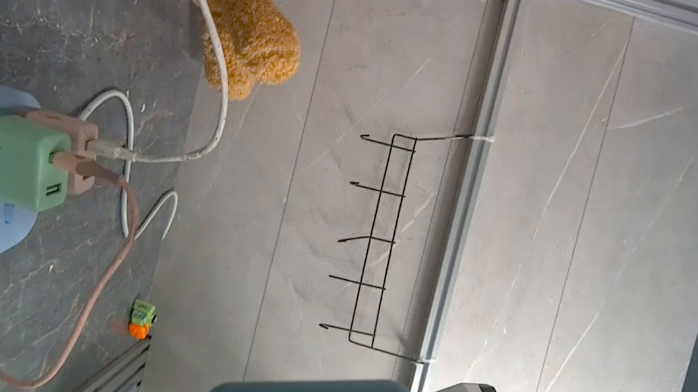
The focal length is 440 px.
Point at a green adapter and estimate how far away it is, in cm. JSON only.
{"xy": [11, 173], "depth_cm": 23.2}
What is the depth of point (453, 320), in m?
0.76
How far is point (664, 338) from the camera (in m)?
0.76
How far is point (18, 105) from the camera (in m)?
0.27
